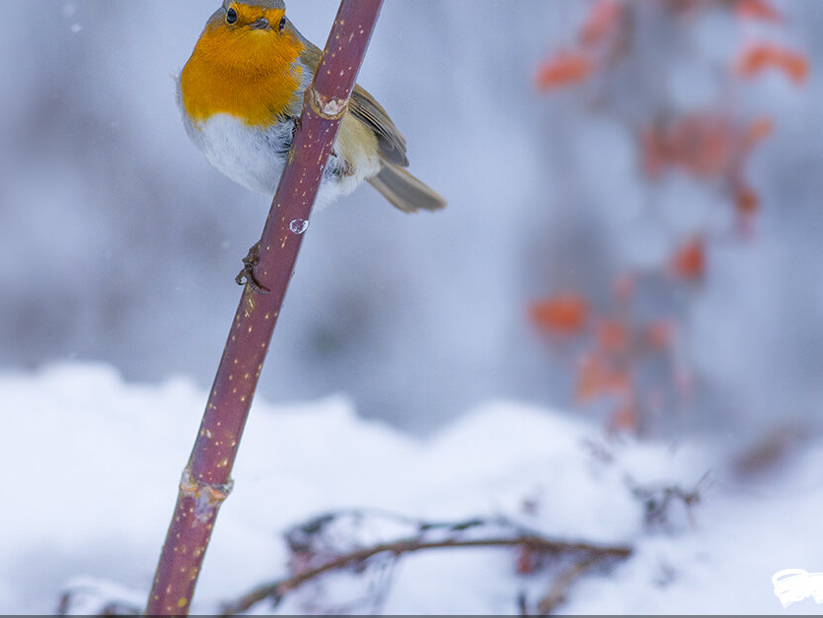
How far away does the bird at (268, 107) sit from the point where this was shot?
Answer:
about 0.436 m
